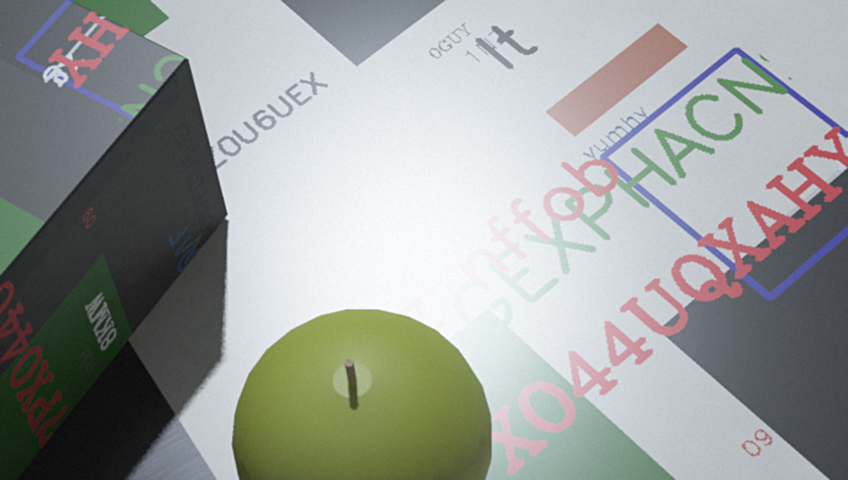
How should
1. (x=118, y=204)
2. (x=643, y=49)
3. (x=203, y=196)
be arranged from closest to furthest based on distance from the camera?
(x=118, y=204)
(x=203, y=196)
(x=643, y=49)

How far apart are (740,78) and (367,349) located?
0.641 feet

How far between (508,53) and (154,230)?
0.15 m

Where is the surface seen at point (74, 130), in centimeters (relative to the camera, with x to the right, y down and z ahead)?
(-10.1, -3.2, 59.2)

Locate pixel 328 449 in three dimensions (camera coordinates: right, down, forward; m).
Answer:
(-0.026, 0.057, 0.557)

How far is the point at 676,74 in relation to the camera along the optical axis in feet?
2.29

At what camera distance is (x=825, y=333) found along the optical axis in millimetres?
641

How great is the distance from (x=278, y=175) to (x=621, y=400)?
140mm

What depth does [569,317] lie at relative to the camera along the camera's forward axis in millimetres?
650

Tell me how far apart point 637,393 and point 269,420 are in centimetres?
12.8

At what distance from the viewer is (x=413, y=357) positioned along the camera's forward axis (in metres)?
0.57

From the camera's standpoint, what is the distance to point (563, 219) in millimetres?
669

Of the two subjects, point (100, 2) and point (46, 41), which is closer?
point (46, 41)

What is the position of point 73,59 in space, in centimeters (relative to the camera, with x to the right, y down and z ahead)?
(-10.3, -5.3, 60.6)

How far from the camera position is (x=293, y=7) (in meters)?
0.72

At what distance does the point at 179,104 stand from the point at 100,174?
37 mm

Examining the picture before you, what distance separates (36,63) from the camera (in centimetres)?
60.6

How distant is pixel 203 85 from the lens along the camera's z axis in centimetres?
70.7

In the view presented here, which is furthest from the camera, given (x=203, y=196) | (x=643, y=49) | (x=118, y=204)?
(x=643, y=49)

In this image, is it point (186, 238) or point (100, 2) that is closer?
point (186, 238)

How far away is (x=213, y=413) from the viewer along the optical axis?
2.095 ft

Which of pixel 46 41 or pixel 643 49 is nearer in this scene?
pixel 46 41

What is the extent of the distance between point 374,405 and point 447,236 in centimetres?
12.0
